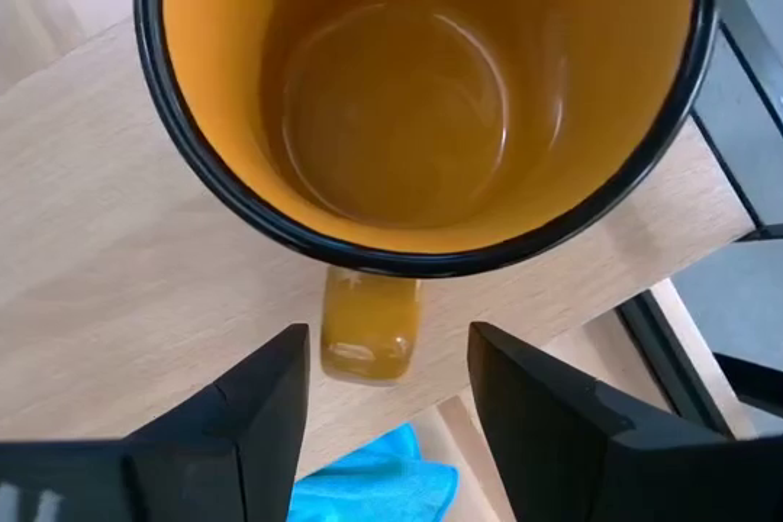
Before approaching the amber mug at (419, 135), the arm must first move 13 millimetres right and 40 millimetres up.
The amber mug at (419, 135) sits 160 millimetres from the camera.
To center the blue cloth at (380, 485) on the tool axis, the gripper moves 9 millimetres right and 180 millimetres down.
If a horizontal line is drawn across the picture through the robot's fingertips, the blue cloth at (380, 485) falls below it.
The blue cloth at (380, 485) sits 223 millimetres from the gripper's fingertips.
